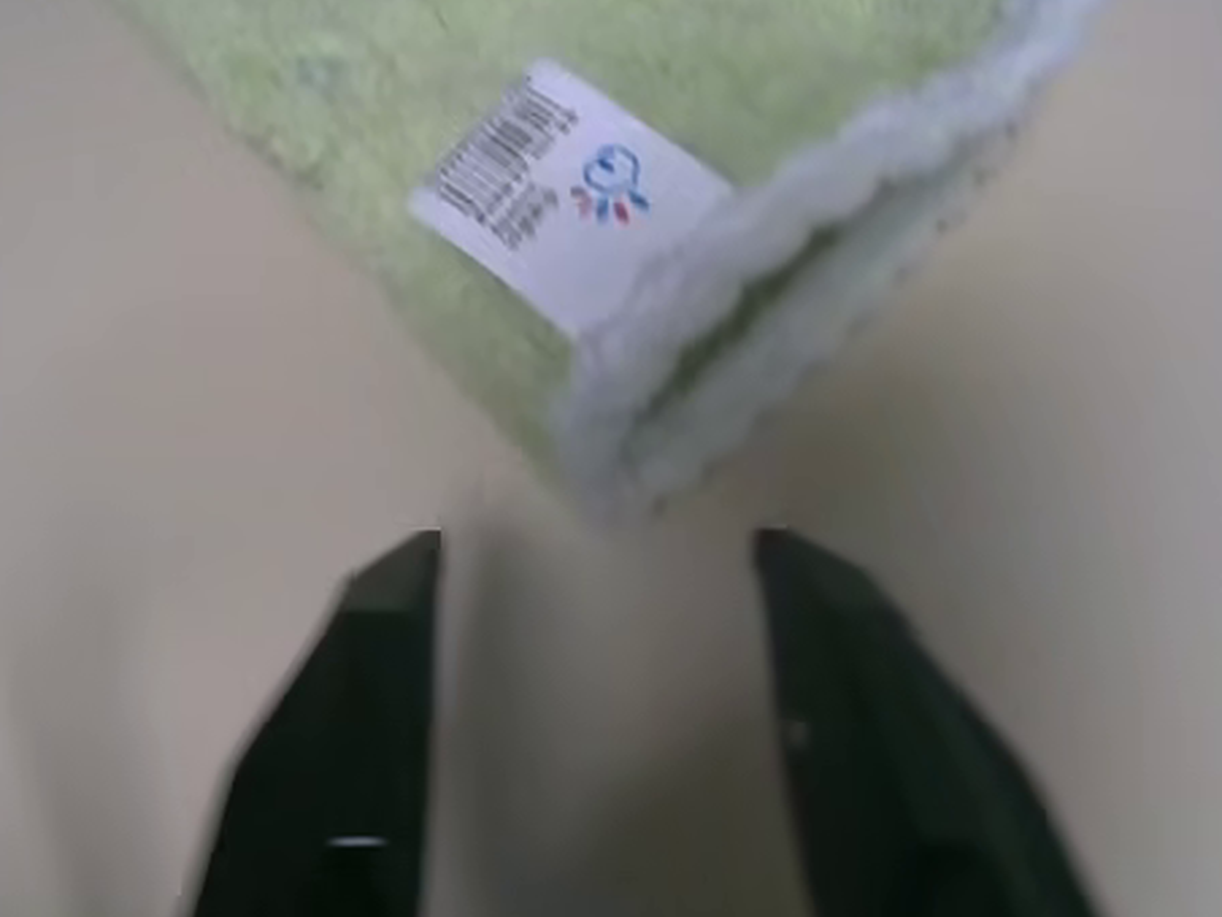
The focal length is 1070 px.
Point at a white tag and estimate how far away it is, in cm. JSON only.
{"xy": [563, 196], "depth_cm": 16.6}
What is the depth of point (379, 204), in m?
0.186
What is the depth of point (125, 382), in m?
0.205
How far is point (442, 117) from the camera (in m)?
0.184
